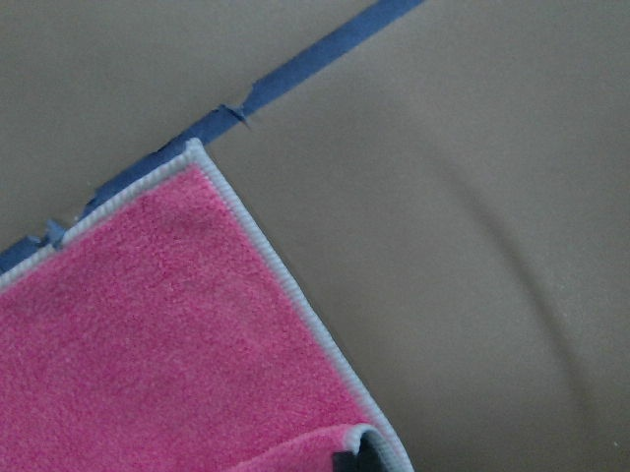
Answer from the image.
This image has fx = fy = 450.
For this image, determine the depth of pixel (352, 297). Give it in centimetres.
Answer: Pixel (352, 297) sits about 19.2 cm away.
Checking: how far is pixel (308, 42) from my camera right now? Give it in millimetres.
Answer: Around 187 mm.
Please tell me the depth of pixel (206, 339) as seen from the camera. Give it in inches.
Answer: 7.6 in from the camera.
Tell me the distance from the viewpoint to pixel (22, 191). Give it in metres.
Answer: The depth is 0.198 m.
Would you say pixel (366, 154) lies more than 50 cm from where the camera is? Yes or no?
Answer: no
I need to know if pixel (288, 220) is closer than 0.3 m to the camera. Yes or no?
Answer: yes
